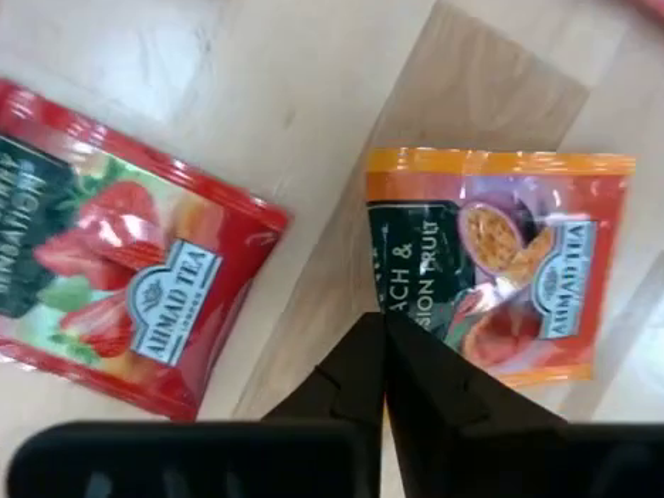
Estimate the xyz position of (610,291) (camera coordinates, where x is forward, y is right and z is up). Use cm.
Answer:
(12.9, 8.0, -1.2)

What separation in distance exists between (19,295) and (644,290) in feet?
0.554

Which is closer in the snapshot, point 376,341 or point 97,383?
point 376,341

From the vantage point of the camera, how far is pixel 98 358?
12.0 centimetres

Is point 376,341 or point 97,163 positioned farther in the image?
point 97,163

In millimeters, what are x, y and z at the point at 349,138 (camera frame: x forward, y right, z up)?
(114, 4, 27)

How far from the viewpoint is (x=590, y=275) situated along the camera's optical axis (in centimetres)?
12.0

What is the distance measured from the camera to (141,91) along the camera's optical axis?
108mm

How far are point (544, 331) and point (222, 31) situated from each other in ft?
0.361

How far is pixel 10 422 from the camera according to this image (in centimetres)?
12.6

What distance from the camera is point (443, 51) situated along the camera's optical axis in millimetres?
110

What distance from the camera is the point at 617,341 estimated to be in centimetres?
13.3

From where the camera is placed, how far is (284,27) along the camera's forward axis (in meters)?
0.107

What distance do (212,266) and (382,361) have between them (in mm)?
56

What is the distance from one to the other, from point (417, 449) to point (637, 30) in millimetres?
113

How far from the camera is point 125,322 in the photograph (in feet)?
0.388

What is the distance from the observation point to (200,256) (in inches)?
4.55

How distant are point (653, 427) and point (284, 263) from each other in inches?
3.68

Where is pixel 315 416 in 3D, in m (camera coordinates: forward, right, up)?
(0.060, -0.002, -0.022)

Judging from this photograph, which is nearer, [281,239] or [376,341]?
[376,341]

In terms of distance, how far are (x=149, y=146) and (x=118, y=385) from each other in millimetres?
63
